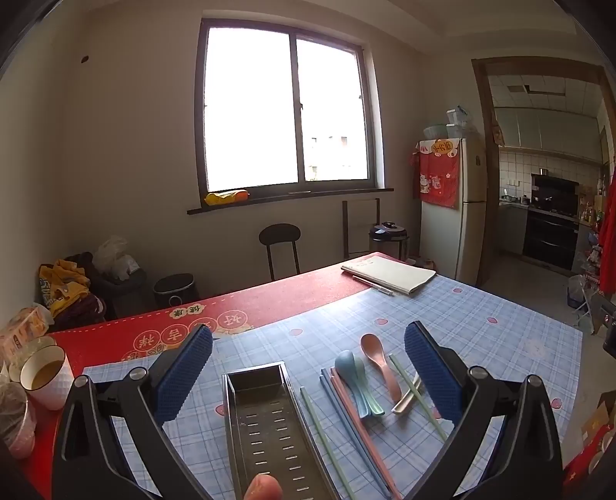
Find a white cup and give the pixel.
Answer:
[48,379]

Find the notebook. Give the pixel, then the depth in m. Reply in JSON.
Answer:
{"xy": [389, 273], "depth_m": 0.686}

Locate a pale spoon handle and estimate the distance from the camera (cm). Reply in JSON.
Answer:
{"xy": [404, 400], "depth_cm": 26.9}

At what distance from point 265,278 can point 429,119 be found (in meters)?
2.29

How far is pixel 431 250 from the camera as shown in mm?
1890

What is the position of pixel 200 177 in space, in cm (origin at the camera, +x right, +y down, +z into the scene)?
(-60.0, -44.4, 120.5)

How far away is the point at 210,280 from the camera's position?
4.270 ft

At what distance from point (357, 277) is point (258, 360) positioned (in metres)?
0.40

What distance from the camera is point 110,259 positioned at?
0.81 meters

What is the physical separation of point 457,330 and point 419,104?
239.5 cm

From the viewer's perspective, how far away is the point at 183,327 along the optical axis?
1.603 ft

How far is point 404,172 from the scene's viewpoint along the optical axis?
1906 millimetres

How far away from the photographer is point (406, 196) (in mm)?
1971

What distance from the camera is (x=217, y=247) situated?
1.29 m

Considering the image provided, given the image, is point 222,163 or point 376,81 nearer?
point 222,163

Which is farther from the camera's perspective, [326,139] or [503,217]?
[503,217]

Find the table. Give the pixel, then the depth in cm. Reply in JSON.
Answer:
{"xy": [481, 319], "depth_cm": 41.3}

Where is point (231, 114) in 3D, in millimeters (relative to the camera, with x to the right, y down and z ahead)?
(-475, -905, 1270)

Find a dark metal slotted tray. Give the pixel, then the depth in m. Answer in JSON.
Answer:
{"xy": [270, 423], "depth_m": 0.260}

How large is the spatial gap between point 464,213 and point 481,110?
1088 mm

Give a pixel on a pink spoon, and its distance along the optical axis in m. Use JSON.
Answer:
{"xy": [379, 362], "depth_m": 0.345}

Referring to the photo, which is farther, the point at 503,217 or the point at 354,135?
the point at 503,217

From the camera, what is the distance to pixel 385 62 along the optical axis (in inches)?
61.12
